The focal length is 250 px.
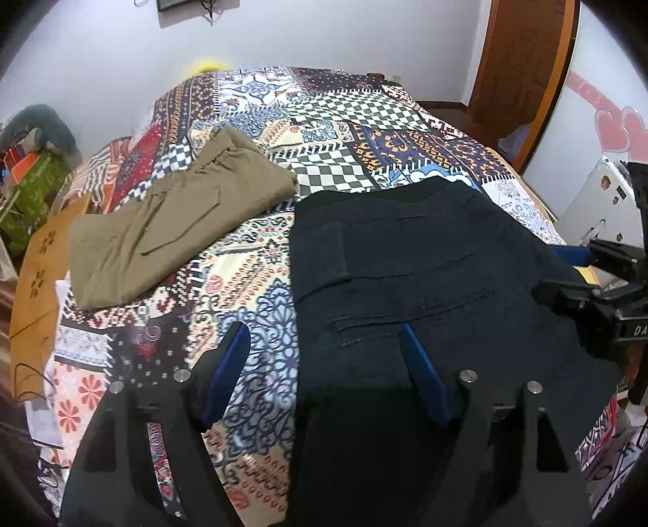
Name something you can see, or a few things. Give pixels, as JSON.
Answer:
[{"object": "brown wooden door", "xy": [522, 60]}, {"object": "tan wooden board", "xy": [40, 276]}, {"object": "black pants", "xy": [425, 284]}]

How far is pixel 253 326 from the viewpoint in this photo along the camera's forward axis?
0.173 metres

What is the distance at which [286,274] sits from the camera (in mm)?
207

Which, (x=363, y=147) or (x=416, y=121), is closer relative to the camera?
(x=363, y=147)

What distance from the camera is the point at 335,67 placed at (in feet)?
4.072

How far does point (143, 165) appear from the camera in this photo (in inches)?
14.40

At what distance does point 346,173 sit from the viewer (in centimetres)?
29.3

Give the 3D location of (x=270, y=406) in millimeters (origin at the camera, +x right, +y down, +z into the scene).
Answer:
(-33, 87, 130)

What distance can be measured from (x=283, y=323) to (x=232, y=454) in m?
0.099

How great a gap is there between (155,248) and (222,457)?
0.220 metres

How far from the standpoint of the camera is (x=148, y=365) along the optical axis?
0.594 ft

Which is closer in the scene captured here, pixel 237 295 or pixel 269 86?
pixel 237 295

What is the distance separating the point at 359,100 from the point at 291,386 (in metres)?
0.531

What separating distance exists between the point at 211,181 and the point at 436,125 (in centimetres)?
42.8

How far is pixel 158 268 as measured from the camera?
218 millimetres

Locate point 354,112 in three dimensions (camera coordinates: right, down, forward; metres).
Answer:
(0.053, -0.270, 0.393)

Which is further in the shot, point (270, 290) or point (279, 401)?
point (270, 290)

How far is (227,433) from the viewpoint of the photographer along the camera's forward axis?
0.120 metres
